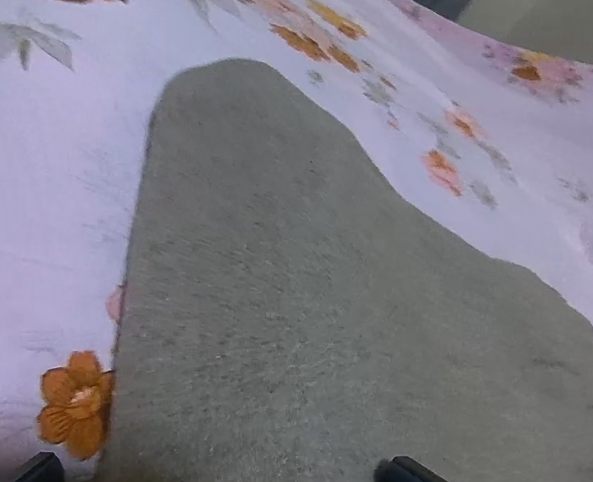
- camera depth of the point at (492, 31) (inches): 78
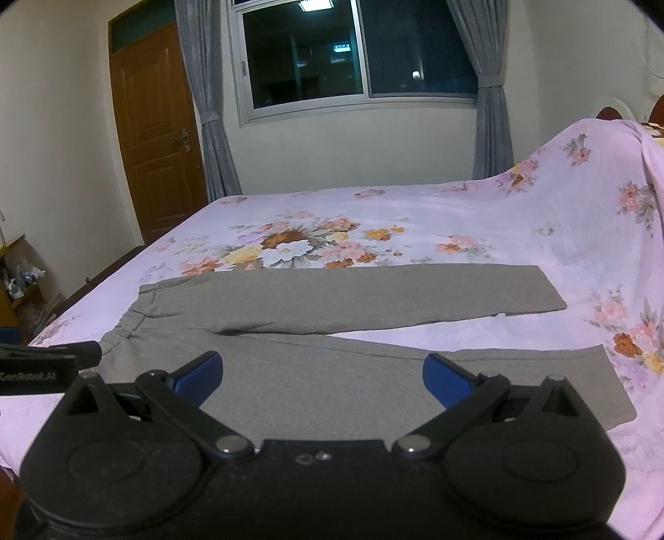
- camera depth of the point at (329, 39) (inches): 63
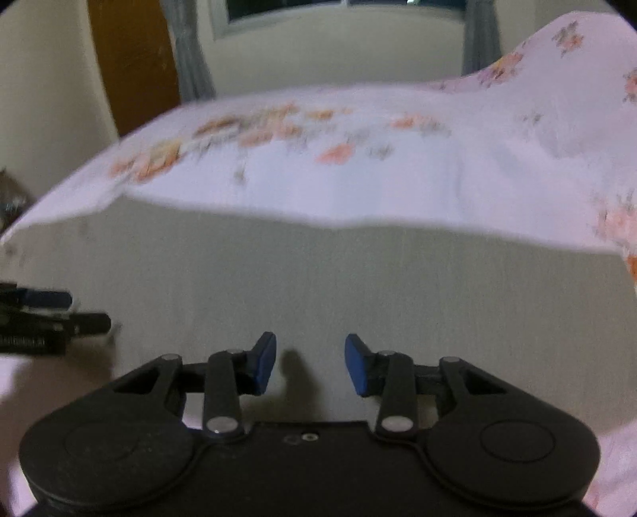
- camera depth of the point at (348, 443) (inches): 2
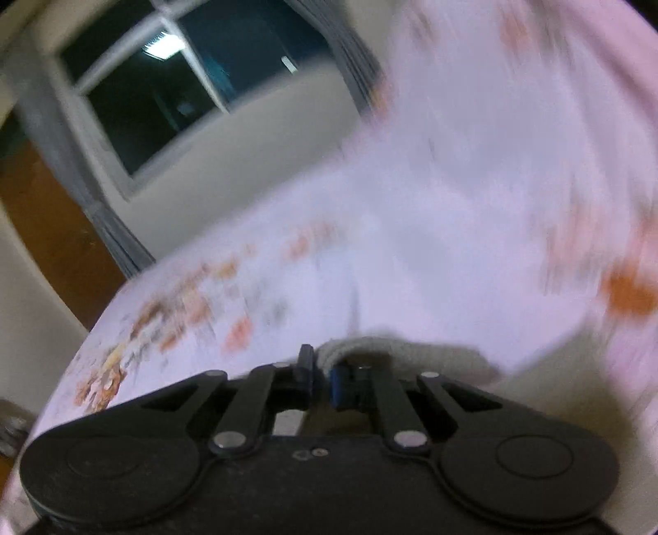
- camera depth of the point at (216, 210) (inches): 72
